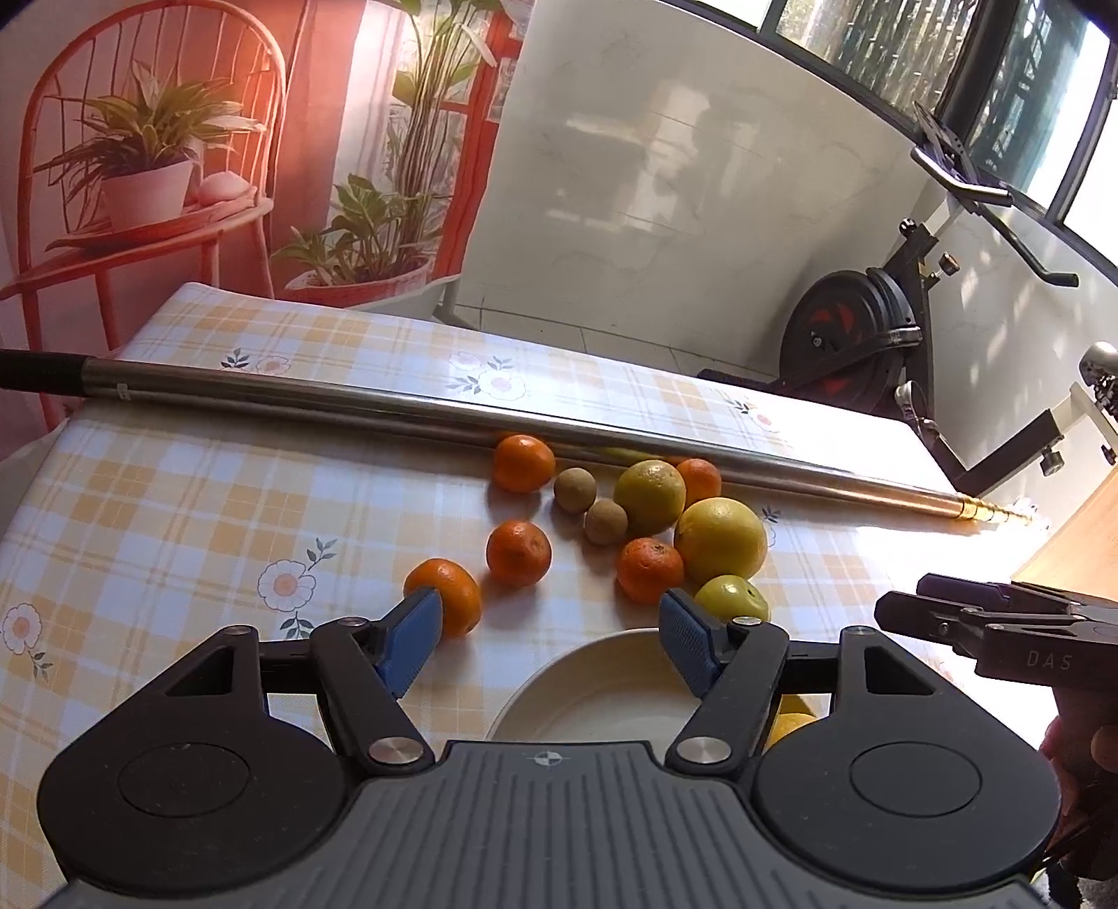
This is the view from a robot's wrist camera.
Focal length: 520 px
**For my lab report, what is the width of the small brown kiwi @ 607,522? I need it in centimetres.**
2.6 centimetres

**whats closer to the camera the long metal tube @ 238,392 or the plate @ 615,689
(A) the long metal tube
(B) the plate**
(B) the plate

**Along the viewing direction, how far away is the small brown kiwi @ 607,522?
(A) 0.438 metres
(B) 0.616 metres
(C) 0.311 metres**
(C) 0.311 metres

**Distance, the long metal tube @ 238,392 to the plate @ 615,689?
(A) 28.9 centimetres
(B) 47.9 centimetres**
(A) 28.9 centimetres

